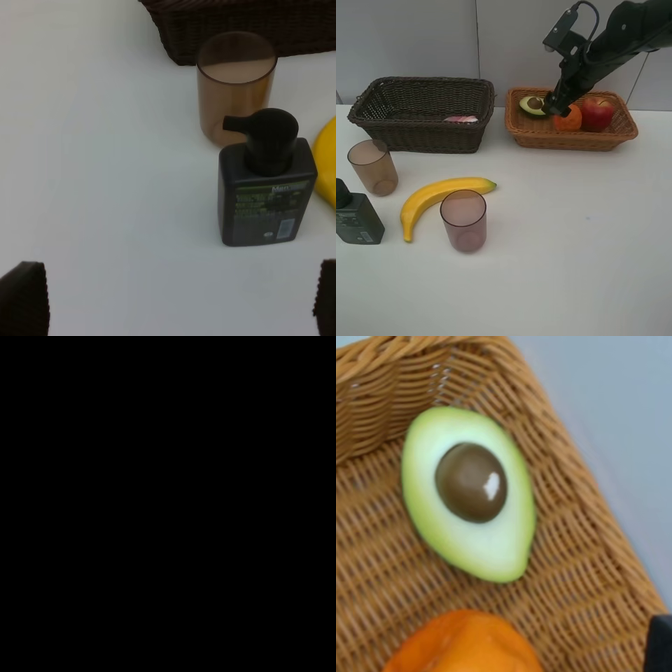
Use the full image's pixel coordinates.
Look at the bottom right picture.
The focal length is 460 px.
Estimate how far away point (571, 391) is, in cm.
21.6
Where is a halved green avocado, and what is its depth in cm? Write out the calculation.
Pixel: (470, 493)
Edges: (468, 411), (468, 571)
Size in pixels = 571 - 411 = 160 px
True size ~ 7.4 cm
Depth = focal length * true size / size in pixels = 460 * 7.4 / 160 = 21.3 cm
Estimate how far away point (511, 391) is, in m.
0.225
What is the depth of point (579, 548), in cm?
23.4
